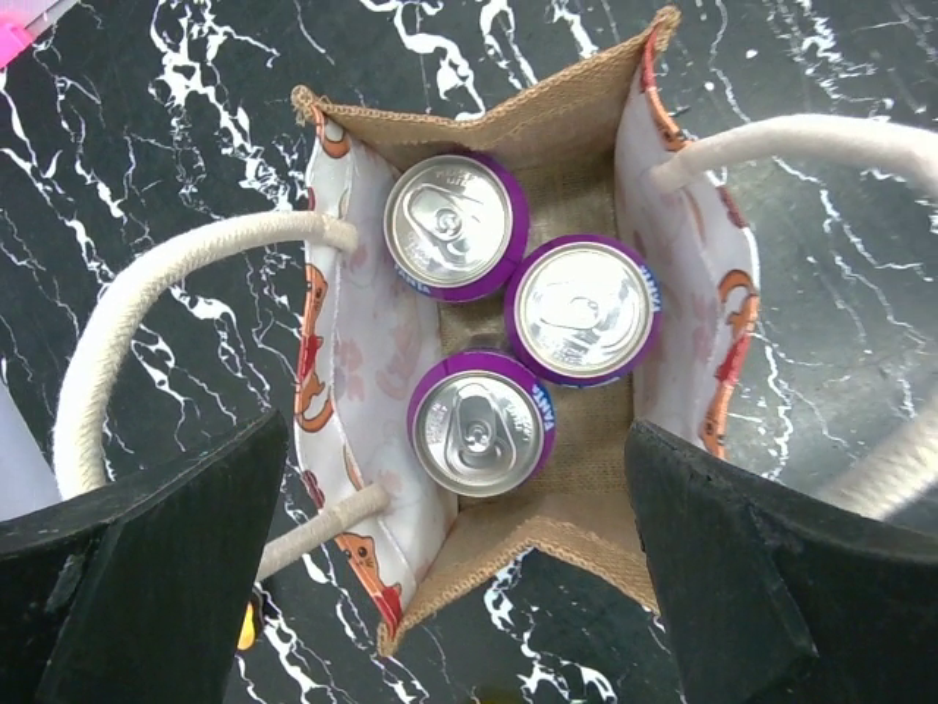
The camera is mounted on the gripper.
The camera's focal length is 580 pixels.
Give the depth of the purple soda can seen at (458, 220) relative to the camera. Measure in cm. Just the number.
23.5
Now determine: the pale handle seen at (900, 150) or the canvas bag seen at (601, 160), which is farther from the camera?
canvas bag
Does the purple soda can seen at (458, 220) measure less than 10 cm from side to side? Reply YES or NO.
YES.
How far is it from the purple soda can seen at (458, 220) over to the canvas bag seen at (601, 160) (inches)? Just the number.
5.0
